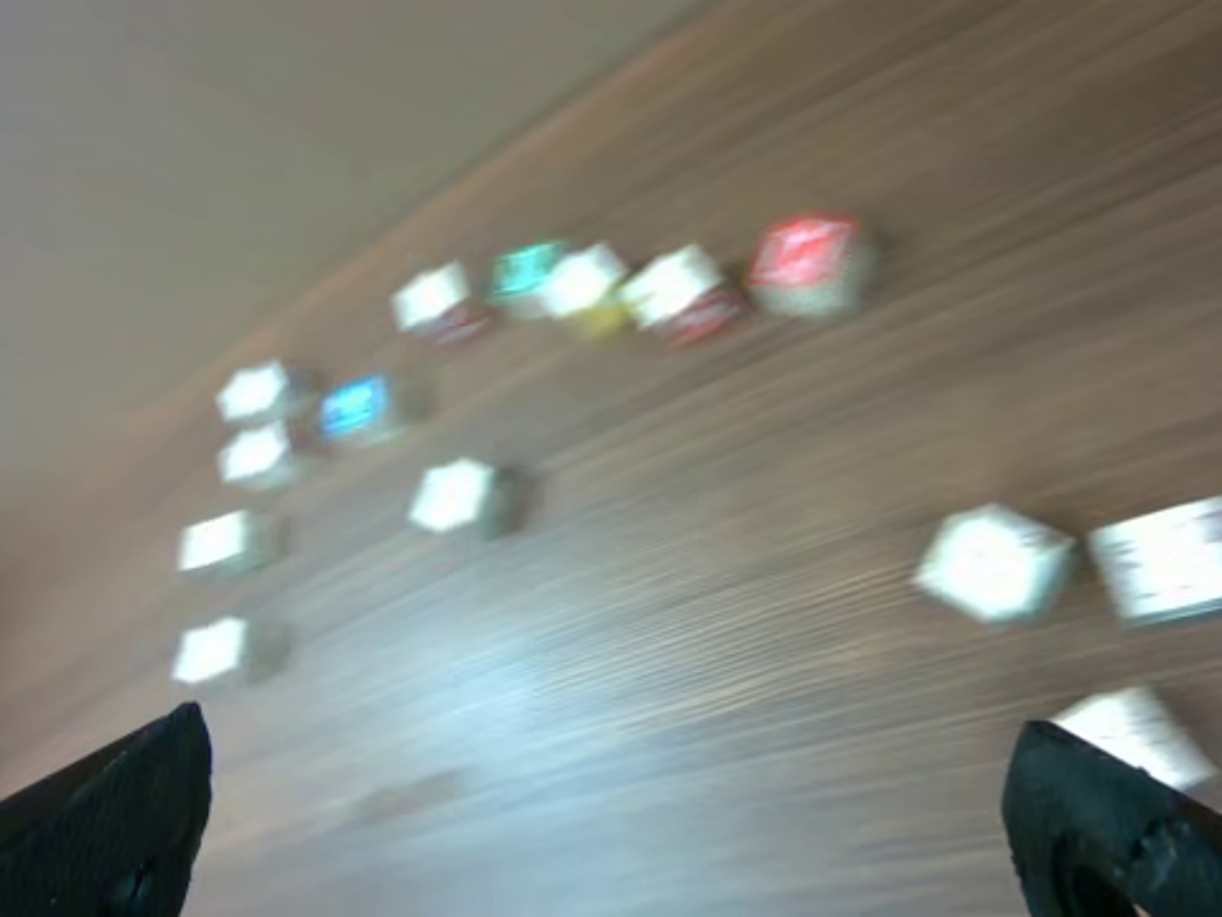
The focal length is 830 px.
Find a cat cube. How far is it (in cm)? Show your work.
Location: (1185, 561)
Endpoints: (1171, 510), (1199, 611)
Span in pixels = √((1199 − 1171)² + (611 − 510)²) = 105 px
Physical span ≈ 3.2 cm
Depth = focal length × physical span ÷ span in pixels = 830 × 3.2 ÷ 105 = 25.3 cm
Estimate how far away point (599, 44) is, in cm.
49.9
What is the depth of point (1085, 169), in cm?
33.7
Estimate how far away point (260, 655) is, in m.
0.529
